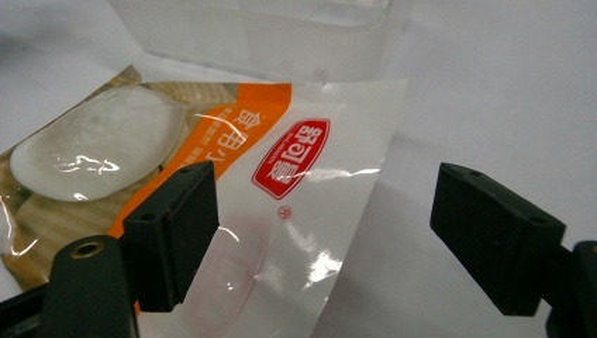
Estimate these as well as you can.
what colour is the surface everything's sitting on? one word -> White
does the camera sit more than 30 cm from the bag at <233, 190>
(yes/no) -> No.
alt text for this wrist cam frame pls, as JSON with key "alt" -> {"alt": "Open black gripper jaws over a glossy food packet with an orange stripe and a red logo, with a clear plastic container behind it"}
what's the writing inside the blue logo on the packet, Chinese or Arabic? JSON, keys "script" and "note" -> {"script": "Chinese", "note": "the logo is red, not blue"}
